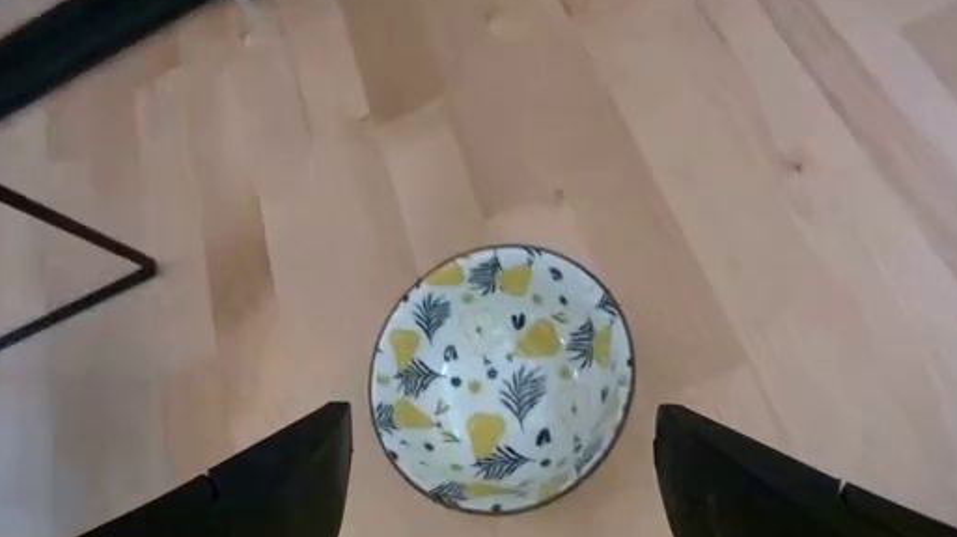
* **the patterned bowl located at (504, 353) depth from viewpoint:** 31 cm
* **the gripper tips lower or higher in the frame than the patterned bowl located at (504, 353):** lower
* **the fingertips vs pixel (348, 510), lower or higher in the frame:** higher
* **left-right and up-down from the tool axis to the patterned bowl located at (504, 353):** 2 cm right; 6 cm down
